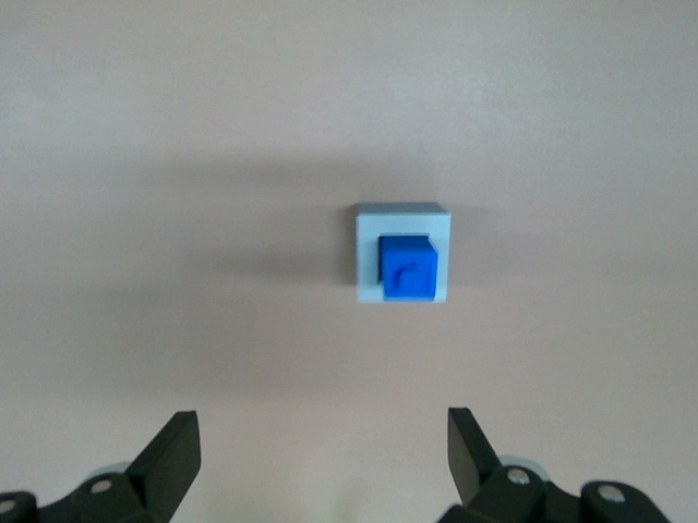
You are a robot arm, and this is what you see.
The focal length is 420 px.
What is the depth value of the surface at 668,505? 60.2 cm from the camera.
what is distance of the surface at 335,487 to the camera It's 59.9 cm away.
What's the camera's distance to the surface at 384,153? Estimated at 47.6 cm.
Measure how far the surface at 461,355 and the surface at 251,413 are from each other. My estimate is 29.2 cm.
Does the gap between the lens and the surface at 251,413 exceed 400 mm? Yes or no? yes
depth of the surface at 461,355 The depth is 54.2 cm.
